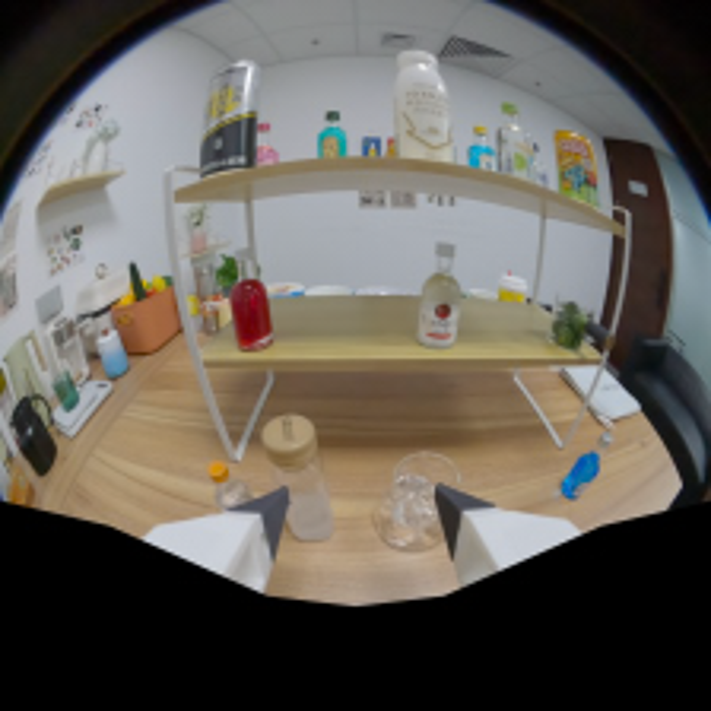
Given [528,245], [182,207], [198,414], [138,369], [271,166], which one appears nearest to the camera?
[271,166]

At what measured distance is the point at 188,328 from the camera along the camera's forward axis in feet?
0.754

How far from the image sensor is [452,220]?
5.916 ft

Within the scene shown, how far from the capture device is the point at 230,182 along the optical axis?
0.562ft

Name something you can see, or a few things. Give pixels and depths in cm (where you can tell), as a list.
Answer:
- corked bottle (299, 477): 18.5 cm
- table (144, 461): 30.3 cm
- glass (417, 499)

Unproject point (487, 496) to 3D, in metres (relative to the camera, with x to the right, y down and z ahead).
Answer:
(0.157, 0.167, 0.275)

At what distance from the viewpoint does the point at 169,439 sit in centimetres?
35.2

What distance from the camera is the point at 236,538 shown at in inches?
2.71

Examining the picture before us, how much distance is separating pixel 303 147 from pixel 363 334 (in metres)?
1.997

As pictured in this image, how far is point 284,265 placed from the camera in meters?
2.003

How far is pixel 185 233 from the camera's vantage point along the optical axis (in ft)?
3.749

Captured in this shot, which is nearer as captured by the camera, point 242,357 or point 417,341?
point 242,357

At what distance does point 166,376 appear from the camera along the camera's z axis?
0.510 m

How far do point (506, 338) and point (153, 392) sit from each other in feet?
2.040

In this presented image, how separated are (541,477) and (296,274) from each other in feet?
6.752

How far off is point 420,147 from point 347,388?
0.387 m

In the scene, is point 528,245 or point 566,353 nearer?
point 566,353

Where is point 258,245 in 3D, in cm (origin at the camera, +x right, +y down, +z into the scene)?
(-74.7, -86.0, 192.7)
